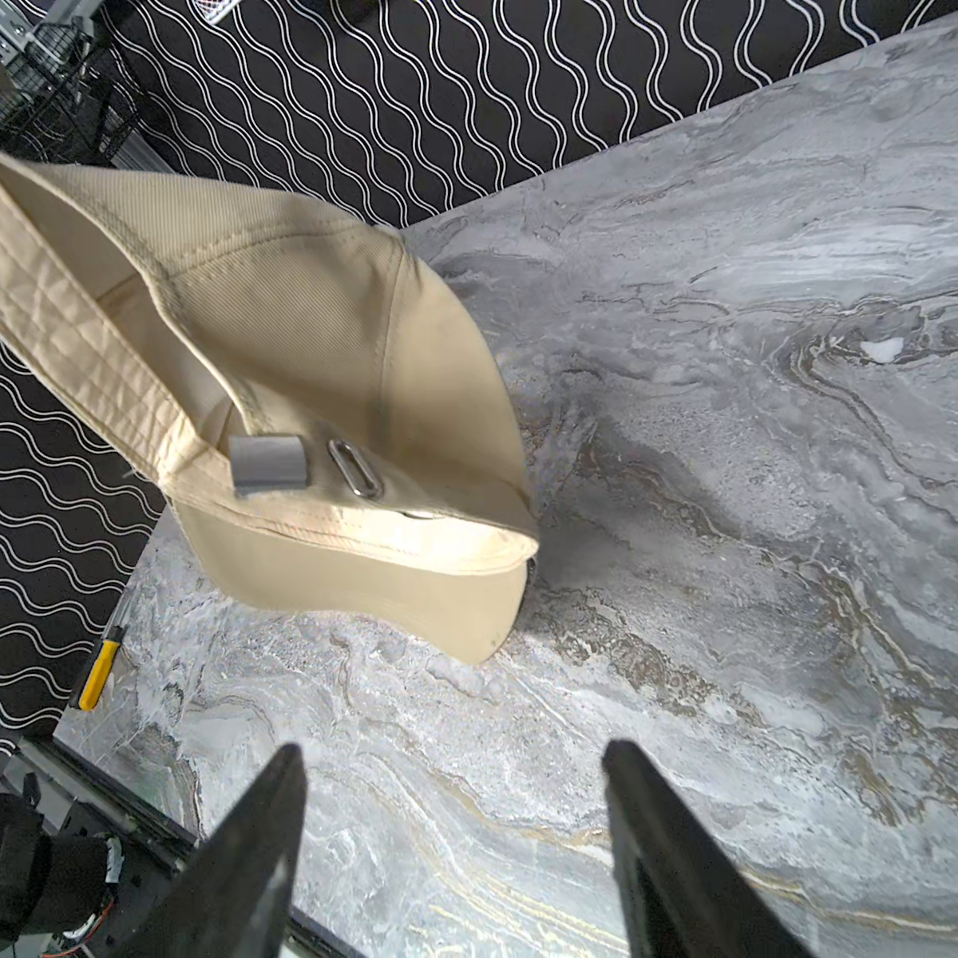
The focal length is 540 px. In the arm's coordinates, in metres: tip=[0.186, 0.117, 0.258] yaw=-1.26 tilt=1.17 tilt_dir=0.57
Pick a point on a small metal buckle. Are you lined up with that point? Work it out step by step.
Small metal buckle: at (348, 457)
Spot straight below the gripper: (718, 851)
Offset right in the picture ~ -0.063 m
Offset up in the picture ~ 0.104 m
Picture right, in the arm's axes = (cos(yaw), sin(yaw)) = (cos(-1.26), sin(-1.26)) = (0.306, -0.952)
Picture up, in the arm's axes = (-sin(yaw), cos(yaw)) = (0.952, 0.306)
Move = offset right * picture right + offset up * picture up = -0.063 * (0.306, -0.952) + 0.104 * (0.952, 0.306) = (0.080, 0.092) m
Goal = tip + move = (0.186, 0.117) + (0.080, 0.092) = (0.266, 0.209) m
Length of the move = sqrt(0.080**2 + 0.092**2) = 0.122 m
Lined up (within 0.02 m)? 0.122 >= 0.02, so no
